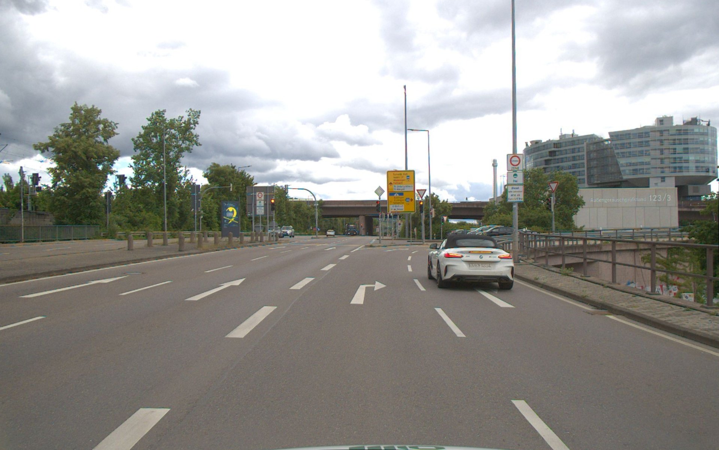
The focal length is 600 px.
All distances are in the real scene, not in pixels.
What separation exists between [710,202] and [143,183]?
5213cm

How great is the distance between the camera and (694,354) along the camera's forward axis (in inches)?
295

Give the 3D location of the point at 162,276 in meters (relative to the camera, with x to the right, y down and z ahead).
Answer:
(-5.69, 1.46, 16.96)

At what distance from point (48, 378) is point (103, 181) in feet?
158

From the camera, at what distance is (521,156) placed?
22235mm

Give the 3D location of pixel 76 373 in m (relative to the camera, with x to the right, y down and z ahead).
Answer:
(-2.90, 1.46, 6.09)

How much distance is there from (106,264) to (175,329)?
476 inches

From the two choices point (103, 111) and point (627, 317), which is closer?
point (627, 317)

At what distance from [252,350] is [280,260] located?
17967 mm

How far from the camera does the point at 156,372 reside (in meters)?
6.23

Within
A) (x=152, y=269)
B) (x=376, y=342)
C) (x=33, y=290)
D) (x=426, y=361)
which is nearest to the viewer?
(x=426, y=361)

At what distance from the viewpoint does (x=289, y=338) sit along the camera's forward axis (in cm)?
814

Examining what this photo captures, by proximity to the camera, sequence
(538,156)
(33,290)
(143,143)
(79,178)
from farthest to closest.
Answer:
(143,143), (79,178), (538,156), (33,290)

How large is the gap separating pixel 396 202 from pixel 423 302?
3651 cm

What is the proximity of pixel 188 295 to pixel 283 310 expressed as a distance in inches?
121

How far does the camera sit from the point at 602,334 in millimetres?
8880

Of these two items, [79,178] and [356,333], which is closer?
[356,333]

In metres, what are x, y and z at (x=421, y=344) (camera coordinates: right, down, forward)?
(0.73, 1.51, 7.85)

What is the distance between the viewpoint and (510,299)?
12906 mm

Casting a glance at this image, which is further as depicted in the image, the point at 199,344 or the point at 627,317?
the point at 627,317

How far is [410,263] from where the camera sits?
2449 cm

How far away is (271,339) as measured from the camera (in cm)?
806

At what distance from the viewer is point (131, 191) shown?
187ft
